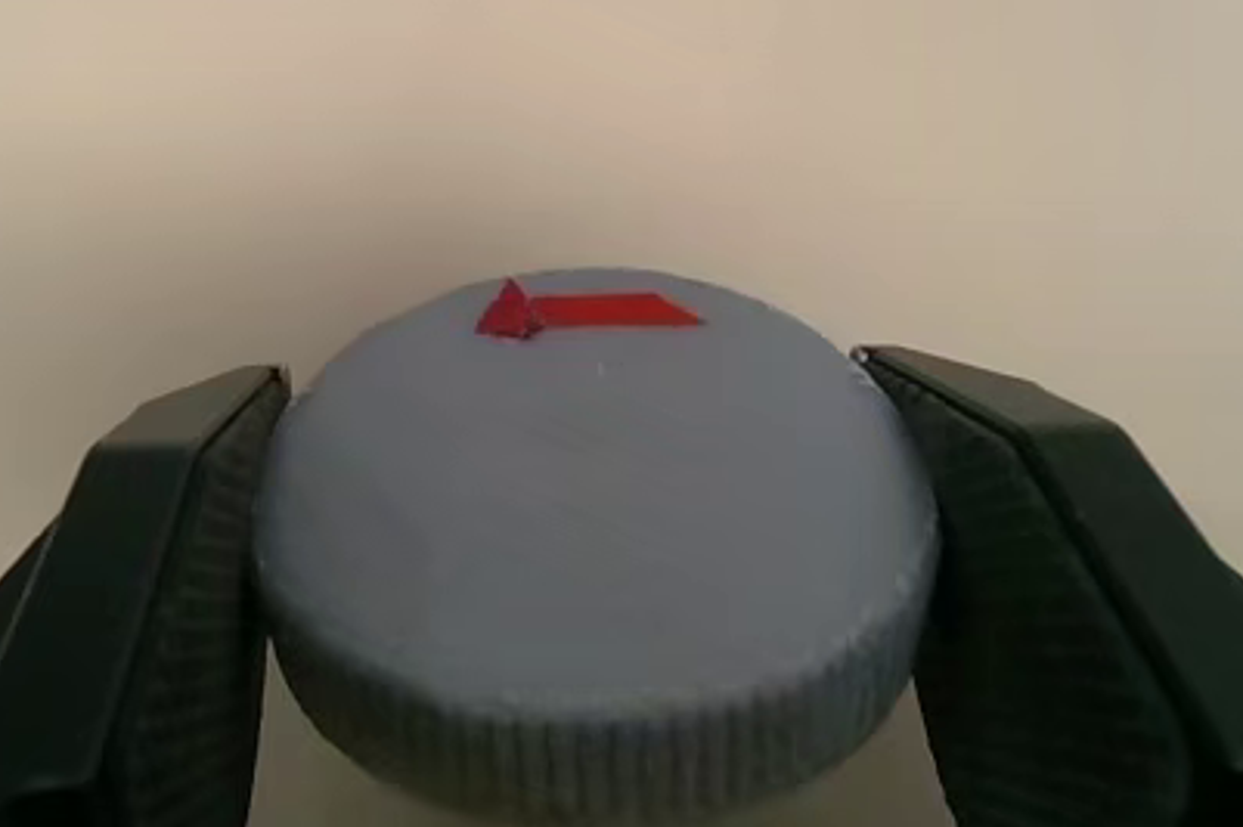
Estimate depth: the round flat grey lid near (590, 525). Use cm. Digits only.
7.7

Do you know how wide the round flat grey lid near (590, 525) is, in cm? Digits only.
4.4

